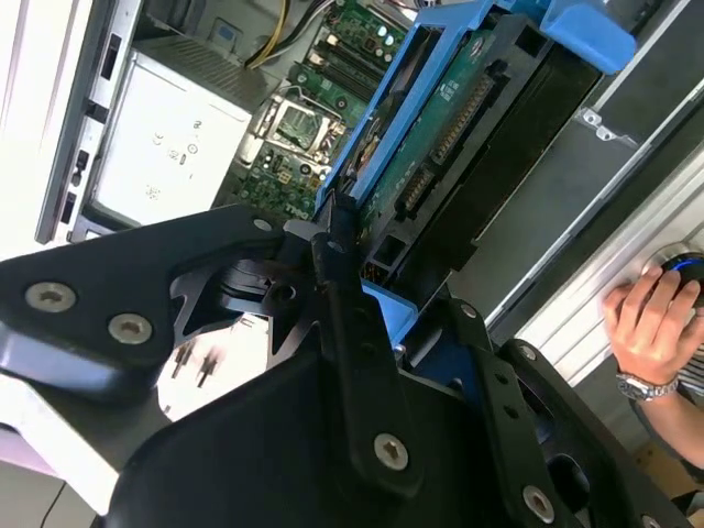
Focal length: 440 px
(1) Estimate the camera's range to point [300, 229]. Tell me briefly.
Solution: Close to 12.8 cm.
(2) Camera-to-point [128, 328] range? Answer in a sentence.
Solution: I'd say 6.9 cm.
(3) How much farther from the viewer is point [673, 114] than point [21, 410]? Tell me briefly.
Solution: Roughly 21.0 cm farther from the camera.
